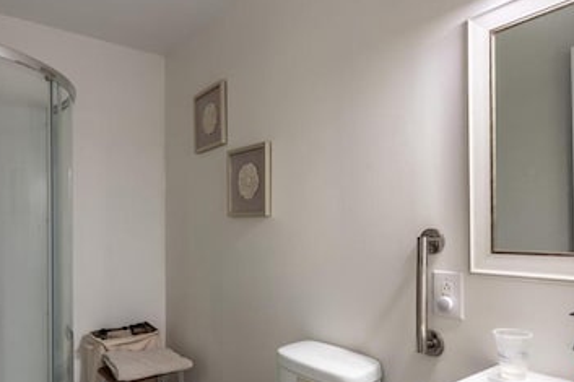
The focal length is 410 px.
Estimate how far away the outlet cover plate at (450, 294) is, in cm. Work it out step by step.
Edges: (448, 270), (447, 317)
True size ≈ 14.1 cm
Size in pixels = √((448 - 447)² + (317 - 270)²) = 47 px
Distance from the camera = focal length · true size / size in pixels = 410 · 14.1 / 47 = 123.0 cm
